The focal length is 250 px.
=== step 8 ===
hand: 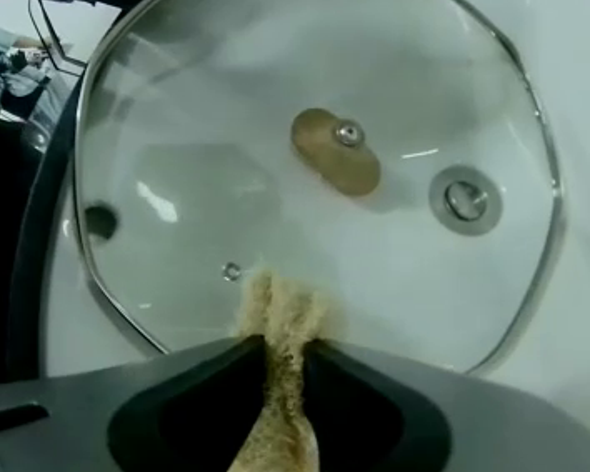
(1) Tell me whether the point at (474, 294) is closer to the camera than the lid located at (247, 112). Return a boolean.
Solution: true
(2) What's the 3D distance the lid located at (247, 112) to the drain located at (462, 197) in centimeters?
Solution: approx 19.0 centimeters
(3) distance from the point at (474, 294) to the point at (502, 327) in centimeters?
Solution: approx 3.3 centimeters
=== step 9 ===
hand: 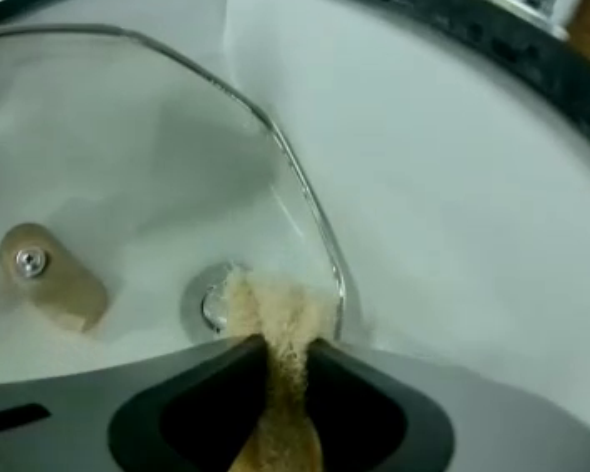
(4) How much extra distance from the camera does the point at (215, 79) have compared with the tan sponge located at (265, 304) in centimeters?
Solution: Around 8.1 centimeters, I think.
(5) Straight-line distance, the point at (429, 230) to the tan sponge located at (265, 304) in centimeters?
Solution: Roughly 7.6 centimeters in a straight line.
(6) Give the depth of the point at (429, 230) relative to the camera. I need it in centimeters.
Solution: It's about 9.9 centimeters away.
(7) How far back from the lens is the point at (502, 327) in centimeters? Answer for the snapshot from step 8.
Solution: Its depth is about 14.8 centimeters.
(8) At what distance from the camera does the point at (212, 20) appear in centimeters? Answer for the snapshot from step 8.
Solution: Close to 18.1 centimeters.
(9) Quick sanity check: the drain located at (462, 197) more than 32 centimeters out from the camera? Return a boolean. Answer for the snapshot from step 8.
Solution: false
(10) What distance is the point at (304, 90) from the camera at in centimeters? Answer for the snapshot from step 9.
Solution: Maybe 13.3 centimeters.
